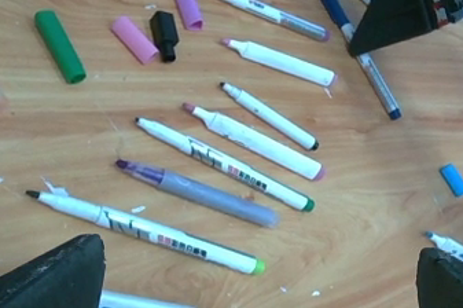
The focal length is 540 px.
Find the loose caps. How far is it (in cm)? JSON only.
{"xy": [59, 46], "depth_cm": 29.1}
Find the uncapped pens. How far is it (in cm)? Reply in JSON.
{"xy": [226, 167], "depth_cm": 33.0}
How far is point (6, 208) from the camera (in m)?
0.24
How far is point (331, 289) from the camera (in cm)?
35.0
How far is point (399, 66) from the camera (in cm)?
54.7
